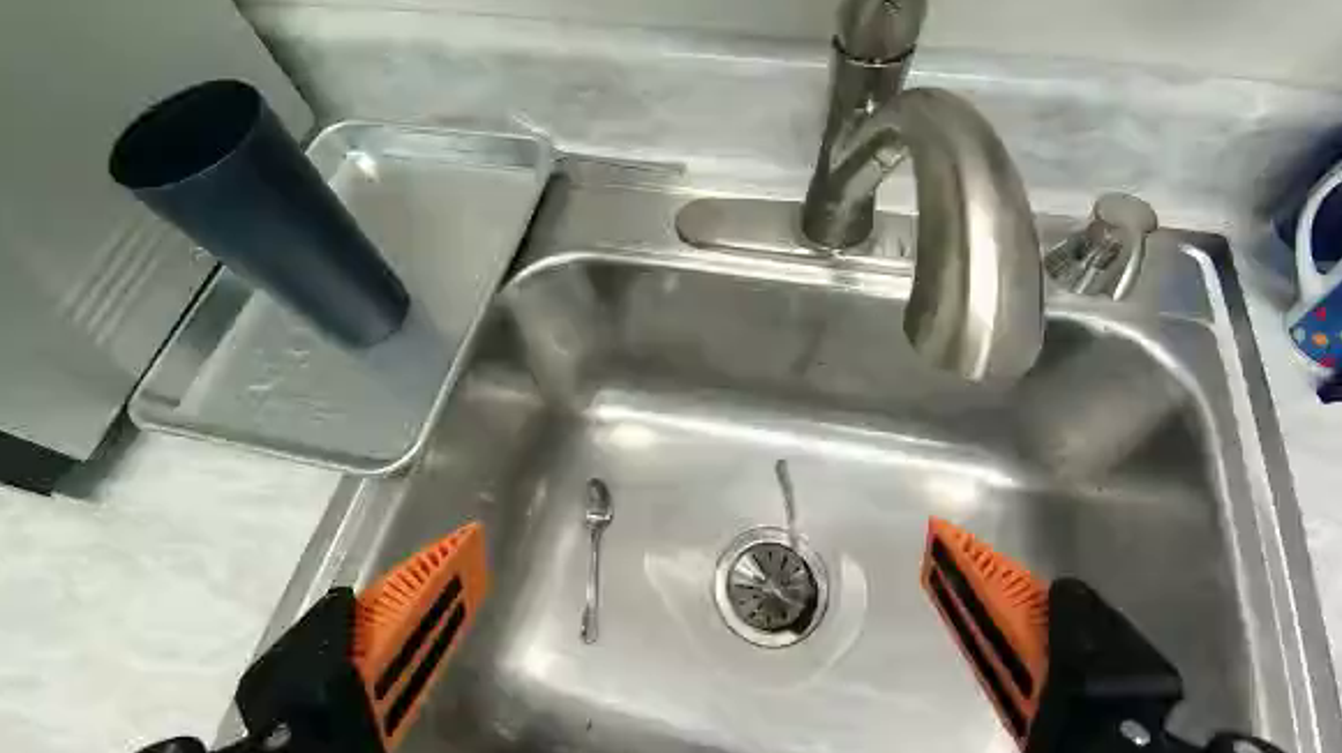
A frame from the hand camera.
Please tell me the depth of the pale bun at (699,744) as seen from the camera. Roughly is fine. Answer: pale bun not found
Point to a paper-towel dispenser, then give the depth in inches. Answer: no paper-towel dispenser in view
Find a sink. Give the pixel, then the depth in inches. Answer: (680,724), 20 inches
